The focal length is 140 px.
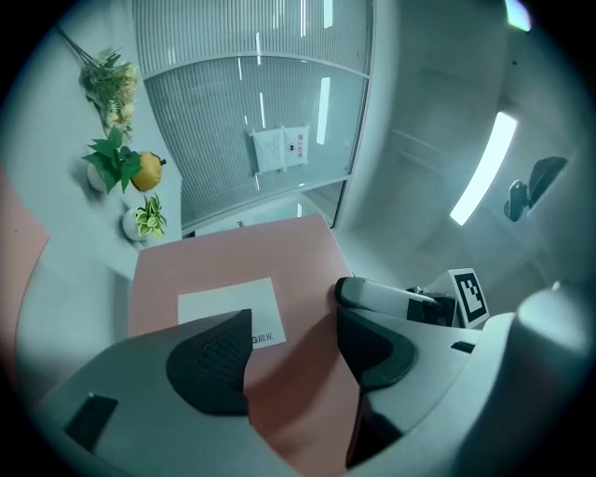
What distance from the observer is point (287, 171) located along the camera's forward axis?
1186 mm

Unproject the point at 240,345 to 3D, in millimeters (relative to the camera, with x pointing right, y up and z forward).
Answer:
(-36, -68, 76)

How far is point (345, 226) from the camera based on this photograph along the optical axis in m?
2.43

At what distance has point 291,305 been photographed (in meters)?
0.11

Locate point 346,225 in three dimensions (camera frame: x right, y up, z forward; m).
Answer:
(0.909, 0.266, 2.430)

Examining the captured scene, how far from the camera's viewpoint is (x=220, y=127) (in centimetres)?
68.9

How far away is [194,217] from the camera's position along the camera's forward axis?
3.344 feet

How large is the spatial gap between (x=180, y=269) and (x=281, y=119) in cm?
116.5

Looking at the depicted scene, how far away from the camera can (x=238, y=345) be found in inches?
2.91

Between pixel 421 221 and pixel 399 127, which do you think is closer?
pixel 399 127

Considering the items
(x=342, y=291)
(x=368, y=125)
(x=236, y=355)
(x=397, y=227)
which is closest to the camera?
(x=236, y=355)

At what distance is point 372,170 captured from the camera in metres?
1.72

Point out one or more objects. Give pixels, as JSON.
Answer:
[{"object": "white label", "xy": [228, 308]}]

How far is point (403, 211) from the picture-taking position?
2004 mm

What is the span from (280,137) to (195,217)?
94.3cm

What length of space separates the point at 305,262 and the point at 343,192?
6.277ft

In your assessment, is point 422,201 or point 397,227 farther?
point 397,227
